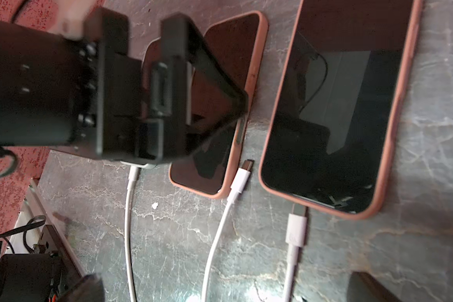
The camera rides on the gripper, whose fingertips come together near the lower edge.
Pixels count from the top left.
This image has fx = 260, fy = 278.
Prompt: Say whether the plug seen at x=245, y=167 is less than 8 cm from the pincer tips.
Response: No

